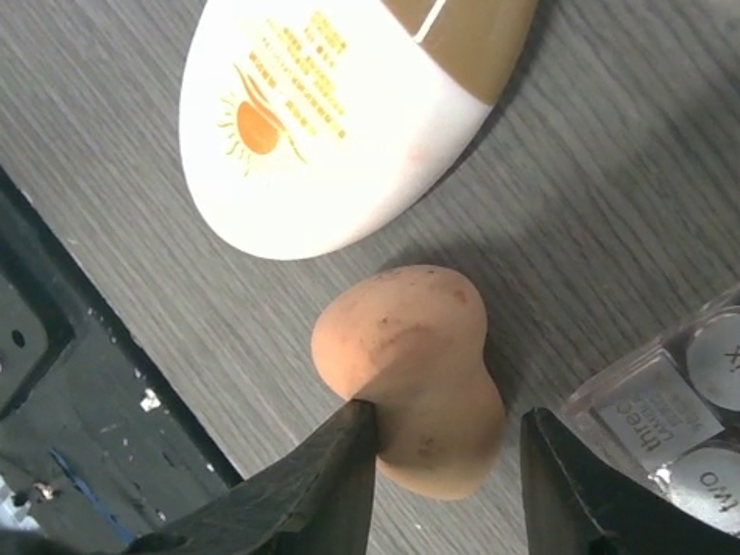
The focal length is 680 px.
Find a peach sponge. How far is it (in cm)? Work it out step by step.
Location: (412, 365)
Endpoints: (386, 270), (431, 498)
Size in the image = √((431 − 386)² + (498 − 270)²) = 232 px
True size ≈ 5.2 cm
Depth = focal length × true size ÷ size in the image = 680 × 5.2 ÷ 232 = 15.2 cm
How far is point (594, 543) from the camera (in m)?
0.073
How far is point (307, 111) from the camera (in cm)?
13.4
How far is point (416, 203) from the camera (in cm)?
15.7
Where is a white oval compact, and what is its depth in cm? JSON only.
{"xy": [321, 111], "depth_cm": 13.3}
